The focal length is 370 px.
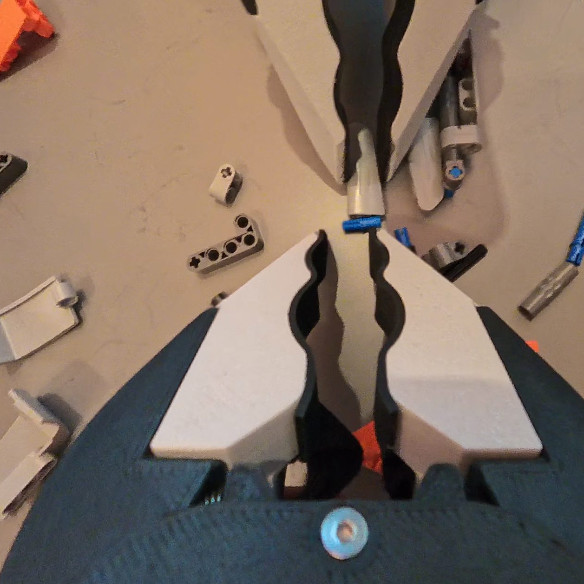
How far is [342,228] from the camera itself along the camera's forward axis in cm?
15.3

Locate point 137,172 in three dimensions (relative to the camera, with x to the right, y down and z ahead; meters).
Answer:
(-0.067, -0.055, 0.179)

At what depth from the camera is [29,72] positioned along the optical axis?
199mm

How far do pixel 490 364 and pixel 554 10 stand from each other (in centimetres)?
16.4

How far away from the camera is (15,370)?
18.5 cm

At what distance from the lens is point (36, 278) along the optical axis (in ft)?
0.612

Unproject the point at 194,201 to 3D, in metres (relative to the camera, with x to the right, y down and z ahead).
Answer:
(-0.041, -0.040, 0.171)

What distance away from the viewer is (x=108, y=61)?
18.9cm

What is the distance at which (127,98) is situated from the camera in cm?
18.4

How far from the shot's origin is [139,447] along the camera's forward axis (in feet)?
0.228

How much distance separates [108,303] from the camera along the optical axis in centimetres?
17.7

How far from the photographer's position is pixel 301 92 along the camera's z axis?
0.116 m

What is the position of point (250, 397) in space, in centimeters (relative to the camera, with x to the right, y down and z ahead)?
(-0.7, 2.0, 7.5)
